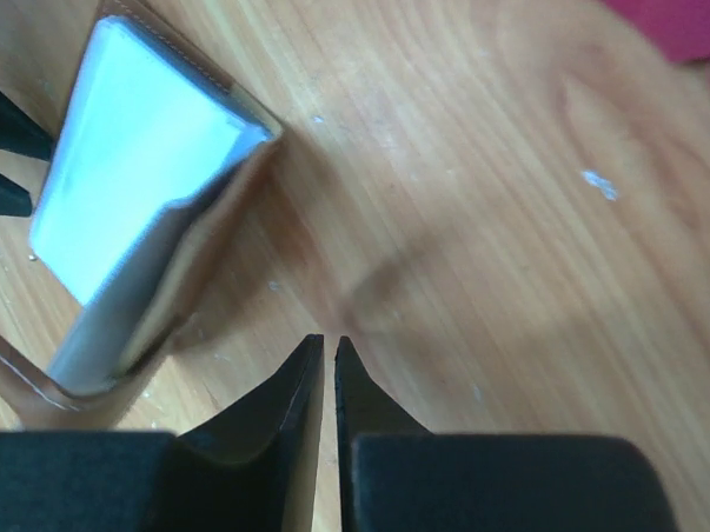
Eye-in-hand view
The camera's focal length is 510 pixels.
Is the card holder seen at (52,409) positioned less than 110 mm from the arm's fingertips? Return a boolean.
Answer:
true
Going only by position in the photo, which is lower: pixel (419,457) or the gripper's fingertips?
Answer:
pixel (419,457)
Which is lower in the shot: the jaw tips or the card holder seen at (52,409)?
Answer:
the card holder seen at (52,409)
